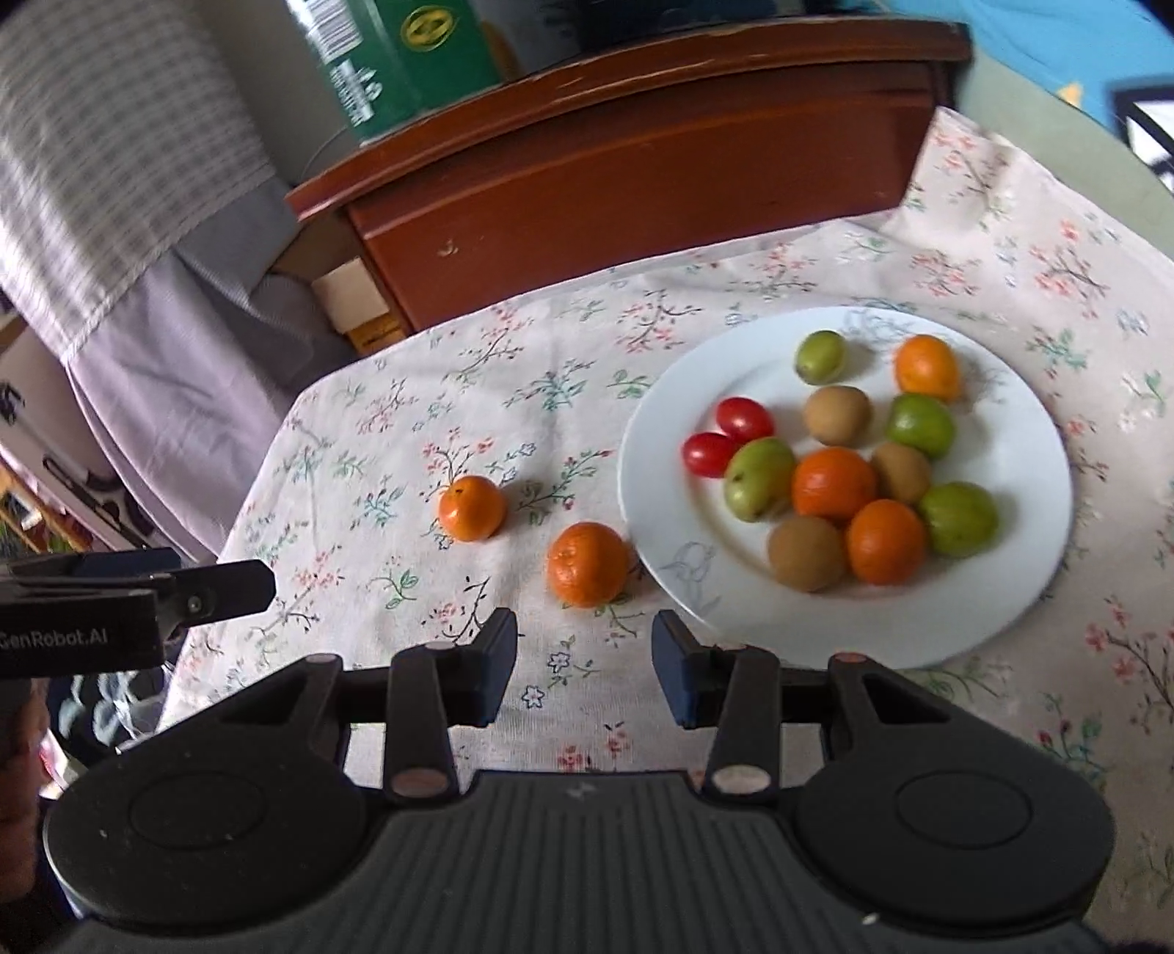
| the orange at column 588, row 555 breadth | 32 mm |
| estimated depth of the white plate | 204 mm |
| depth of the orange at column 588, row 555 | 206 mm |
